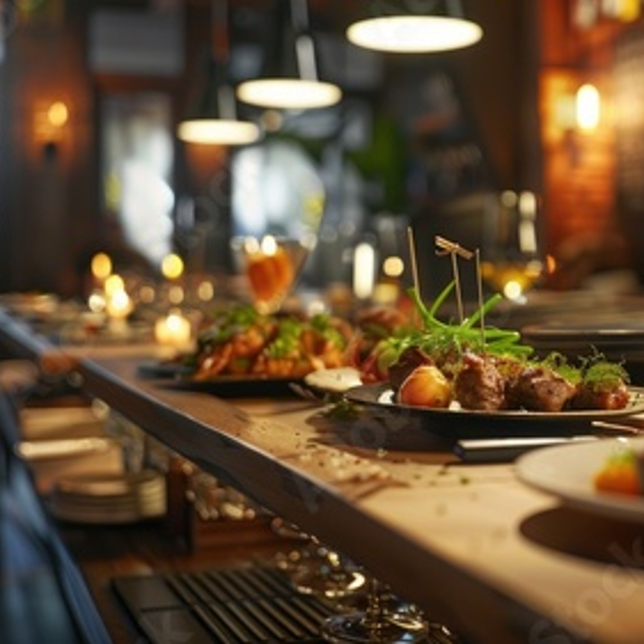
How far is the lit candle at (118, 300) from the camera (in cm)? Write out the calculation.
Opposite edges: (106, 278), (125, 322)
True span ≈ 15.0 cm
Apparent span = √((125 - 106)² + (322 - 278)²) = 48 px
Focal length ≈ 1310 px
Depth = focal length × true span / apparent span = 1310 × 15.0 / 48 = 409.4 cm
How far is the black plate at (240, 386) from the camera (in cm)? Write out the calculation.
Opposite edges: (166, 388), (291, 388)
True span ≈ 17.2 cm
Apparent span = 291 - 166 = 125 px
Depth = focal length × true span / apparent span = 1310 × 17.2 / 125 = 180.3 cm
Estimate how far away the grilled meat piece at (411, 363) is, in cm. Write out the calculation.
Opposite edges: (388, 384), (426, 353)
True span ≈ 5.1 cm
Apparent span = √((426 - 388)² + (384 - 353)²) = 49 px
Depth = focal length × true span / apparent span = 1310 × 5.1 / 49 = 136.3 cm
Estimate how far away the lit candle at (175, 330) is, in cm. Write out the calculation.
Opposite edges: (175, 309), (175, 350)
True span ≈ 8.8 cm
Apparent span = 350 - 309 = 41 px
Depth = focal length × true span / apparent span = 1310 × 8.8 / 41 = 281.2 cm
